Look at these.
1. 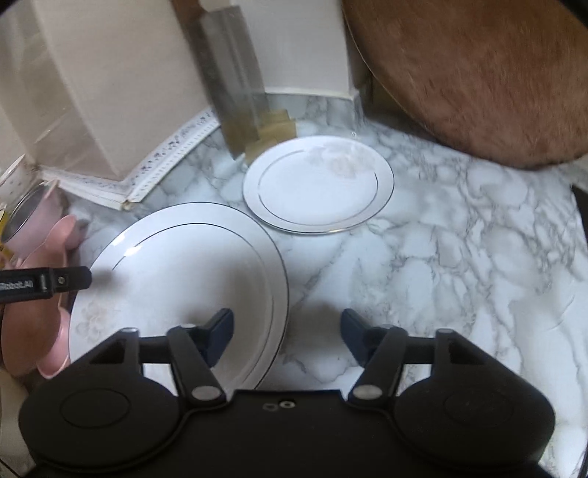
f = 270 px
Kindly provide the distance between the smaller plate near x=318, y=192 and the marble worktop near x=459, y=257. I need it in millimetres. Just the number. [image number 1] 153
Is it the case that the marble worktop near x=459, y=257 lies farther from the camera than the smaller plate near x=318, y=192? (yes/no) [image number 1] No.
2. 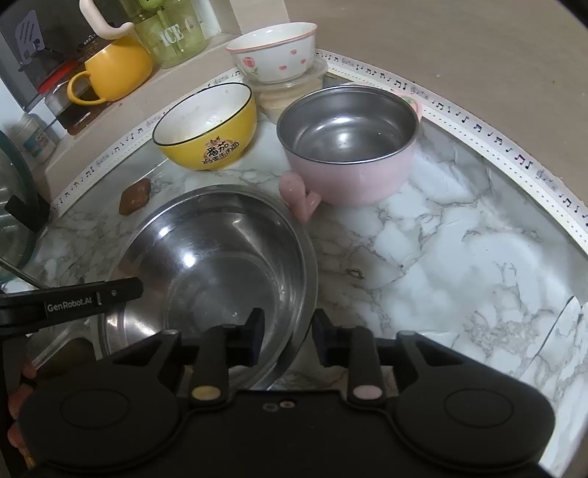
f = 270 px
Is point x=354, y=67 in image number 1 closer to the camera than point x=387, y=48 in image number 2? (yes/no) No.
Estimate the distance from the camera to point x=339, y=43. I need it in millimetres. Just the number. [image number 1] 248
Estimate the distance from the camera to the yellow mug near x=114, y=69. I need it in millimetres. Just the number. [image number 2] 243
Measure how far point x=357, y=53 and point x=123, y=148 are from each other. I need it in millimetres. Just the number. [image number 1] 288
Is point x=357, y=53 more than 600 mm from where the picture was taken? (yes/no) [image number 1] No.
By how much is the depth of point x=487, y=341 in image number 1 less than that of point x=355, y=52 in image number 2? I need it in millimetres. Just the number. 96
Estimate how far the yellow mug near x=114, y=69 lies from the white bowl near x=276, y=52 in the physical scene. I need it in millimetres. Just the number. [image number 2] 214
